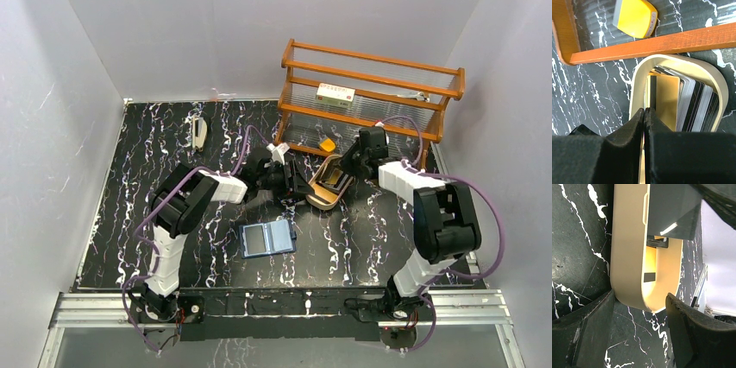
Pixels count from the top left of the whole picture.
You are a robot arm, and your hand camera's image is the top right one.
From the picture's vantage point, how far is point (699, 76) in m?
0.16

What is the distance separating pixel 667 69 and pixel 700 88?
45 mm

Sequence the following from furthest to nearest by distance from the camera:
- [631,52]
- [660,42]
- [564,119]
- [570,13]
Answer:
[564,119] → [570,13] → [631,52] → [660,42]

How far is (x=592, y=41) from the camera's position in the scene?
0.28 m

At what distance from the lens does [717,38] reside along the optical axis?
131 mm

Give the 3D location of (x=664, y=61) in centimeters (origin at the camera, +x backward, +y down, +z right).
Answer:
(-17.4, -3.6, 2.4)

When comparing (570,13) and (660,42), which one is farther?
(570,13)

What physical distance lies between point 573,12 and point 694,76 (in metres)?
0.26

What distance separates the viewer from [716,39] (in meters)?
0.13

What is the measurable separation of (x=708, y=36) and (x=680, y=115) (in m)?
0.08

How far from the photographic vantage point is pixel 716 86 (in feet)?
0.41

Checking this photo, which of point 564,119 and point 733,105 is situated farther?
point 564,119

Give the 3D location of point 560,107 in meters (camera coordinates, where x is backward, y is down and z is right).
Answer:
(-0.440, 0.043, -0.236)

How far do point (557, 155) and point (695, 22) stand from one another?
0.17 m

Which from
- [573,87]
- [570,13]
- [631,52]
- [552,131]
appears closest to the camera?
[631,52]

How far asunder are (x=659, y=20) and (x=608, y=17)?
0.316ft

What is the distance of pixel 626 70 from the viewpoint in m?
0.24

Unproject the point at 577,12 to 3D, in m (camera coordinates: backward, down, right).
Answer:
(-0.286, -0.146, -0.123)

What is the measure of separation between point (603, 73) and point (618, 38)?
0.243 feet

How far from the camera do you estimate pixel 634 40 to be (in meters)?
0.22

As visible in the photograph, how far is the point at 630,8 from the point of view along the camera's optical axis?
179 millimetres

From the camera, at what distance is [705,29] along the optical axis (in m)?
0.14
